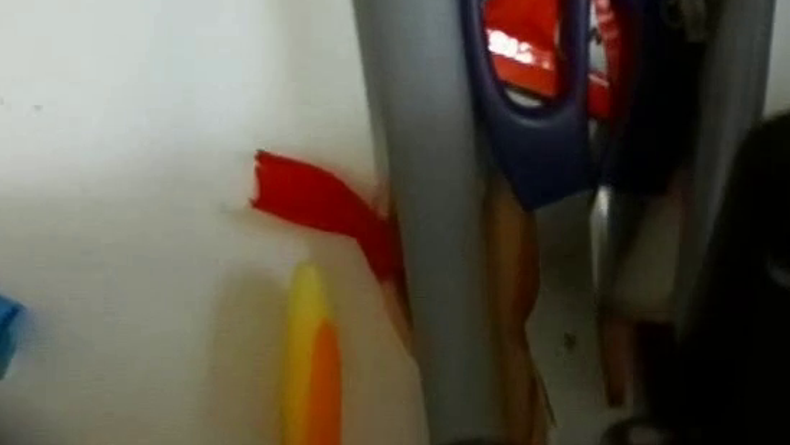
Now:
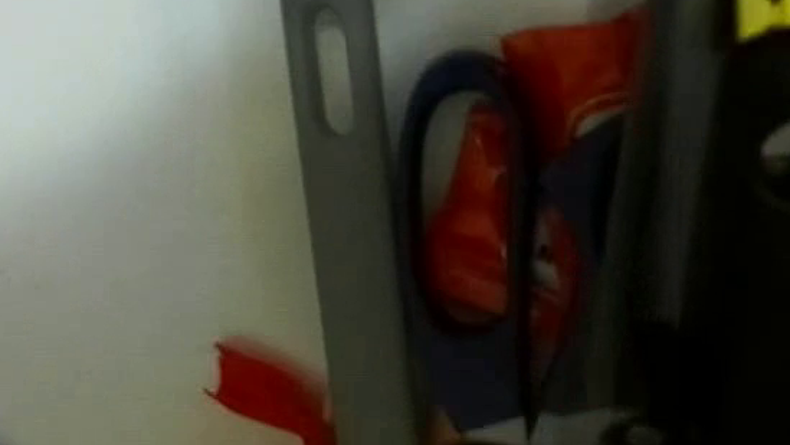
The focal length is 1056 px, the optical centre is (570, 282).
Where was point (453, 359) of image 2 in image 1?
[518, 137]
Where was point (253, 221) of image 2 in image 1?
[289, 21]
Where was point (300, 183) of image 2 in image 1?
out of view
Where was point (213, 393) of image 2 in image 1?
[250, 205]
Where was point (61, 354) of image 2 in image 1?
[70, 180]
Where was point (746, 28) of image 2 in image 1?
out of view
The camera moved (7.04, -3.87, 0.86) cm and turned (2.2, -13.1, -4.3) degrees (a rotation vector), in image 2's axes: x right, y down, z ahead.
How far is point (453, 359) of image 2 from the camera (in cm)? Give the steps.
Same point in image 1: (518, 137)
Lens distortion: small
With the camera's turn undone = (518, 137) rotated by (-2.2, 13.1, 4.3) degrees = (771, 182)
Parallax in x = 771 - 453 = 318 px
Pixels from centre = 771 - 570 = 201 px
Depth = (focal length * move right - pixels from centre * move ahead) / parallax = (1056 * 7.04 - 201 * 0.86) / 318 = (7434.24 - 172.86) / 318 = 7261.38 / 318 = 22.8 cm
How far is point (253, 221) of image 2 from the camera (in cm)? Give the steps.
Same point in image 1: (289, 21)
Lens distortion: small
With the camera's turn undone = (289, 21) rotated by (-2.2, 13.1, 4.3) degrees = (556, 61)
Parallax in x = 556 - 253 = 303 px
Pixels from centre = 556 - 570 = -14 px
Depth = (focal length * move right - pixels from centre * move ahead) / parallax = (1056 * 7.04 - (-14) * 0.86) / 303 = (7434.24 - (-12.04)) / 303 = 7446.28 / 303 = 24.6 cm
